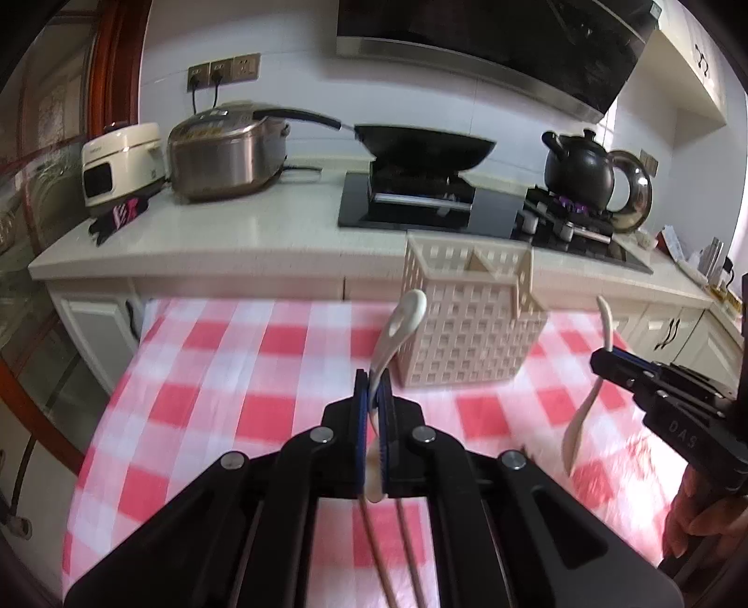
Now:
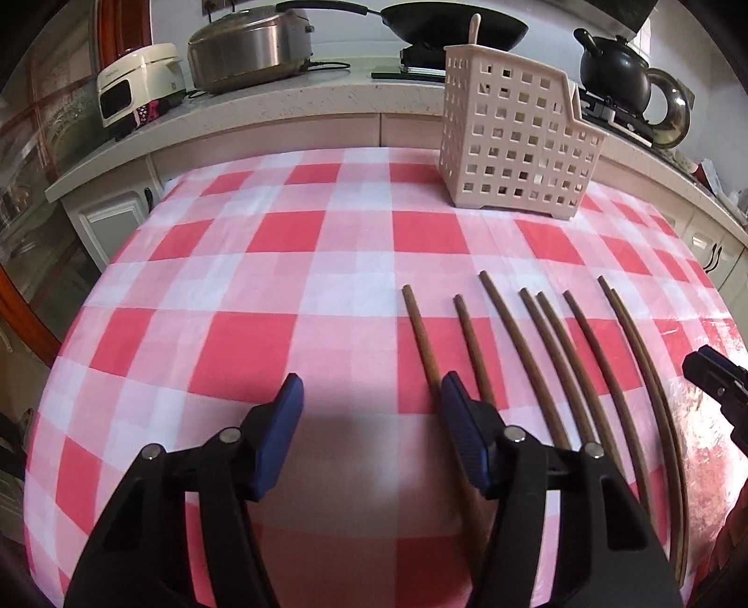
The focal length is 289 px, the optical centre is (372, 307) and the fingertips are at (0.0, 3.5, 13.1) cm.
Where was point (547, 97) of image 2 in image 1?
[494, 305]
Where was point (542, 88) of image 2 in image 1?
[490, 297]
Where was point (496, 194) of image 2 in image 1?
[440, 381]
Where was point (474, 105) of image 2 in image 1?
[425, 322]
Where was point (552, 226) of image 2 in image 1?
[489, 396]
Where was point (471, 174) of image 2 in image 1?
[418, 370]
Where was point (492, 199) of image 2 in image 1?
[437, 382]
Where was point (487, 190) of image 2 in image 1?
[432, 379]
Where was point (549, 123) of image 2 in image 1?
[493, 323]
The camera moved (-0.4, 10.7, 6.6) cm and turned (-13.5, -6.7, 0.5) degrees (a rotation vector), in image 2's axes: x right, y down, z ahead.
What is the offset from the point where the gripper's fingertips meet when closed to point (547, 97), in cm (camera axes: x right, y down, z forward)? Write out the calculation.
In image 1: (494, 305)
Lens distortion: too large to triangulate
Depth by eye ~ 14.9 cm
Right of the camera ~ 13.7 cm
Down from the camera ~ -16.5 cm
Offset = (right, down, depth) - fingertips = (13.7, -16.5, 14.9) - (0.0, 3.5, 13.1) = (13.7, -20.0, 1.8) cm
Would closing now pinch that exact spot? no
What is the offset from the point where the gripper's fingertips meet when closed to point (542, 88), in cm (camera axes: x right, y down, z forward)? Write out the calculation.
In image 1: (490, 297)
Lens distortion: too large to triangulate
Depth by eye ~ 14.4 cm
Right of the camera ~ 13.0 cm
Down from the camera ~ -16.8 cm
Offset = (right, down, depth) - fingertips = (13.0, -16.8, 14.4) - (0.0, 3.5, 13.1) = (13.0, -20.3, 1.3) cm
Would closing now pinch that exact spot? no
